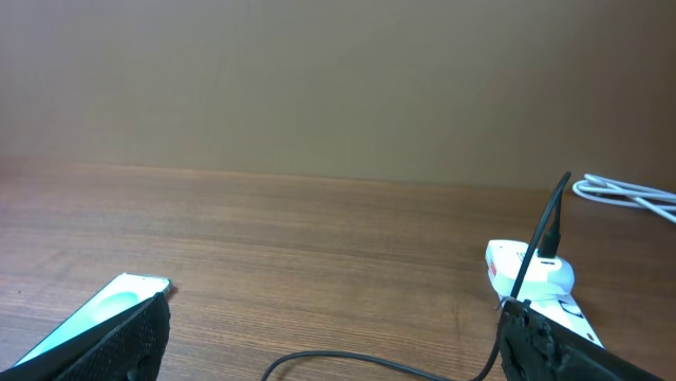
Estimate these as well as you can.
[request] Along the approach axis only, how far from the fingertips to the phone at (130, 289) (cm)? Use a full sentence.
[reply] Along the tool axis, the phone at (130, 289) sits beyond the tool tip by 21.0 centimeters.
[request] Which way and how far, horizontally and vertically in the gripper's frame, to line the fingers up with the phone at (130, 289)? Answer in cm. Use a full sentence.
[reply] To line the gripper up with the phone at (130, 289) in its own frame, it should move 21.7 centimeters left and 17.4 centimeters down.
